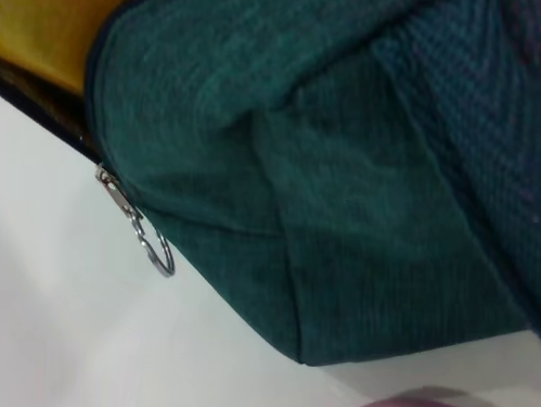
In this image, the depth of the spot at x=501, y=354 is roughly 0.221 metres.
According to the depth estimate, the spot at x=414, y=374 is 0.228 metres from the camera.
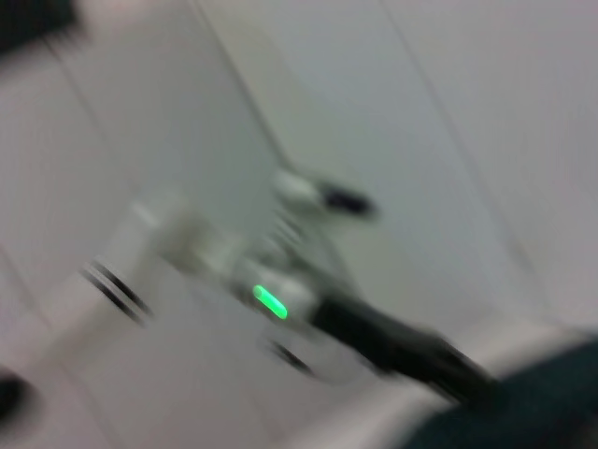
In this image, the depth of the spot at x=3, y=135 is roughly 1.139 metres.
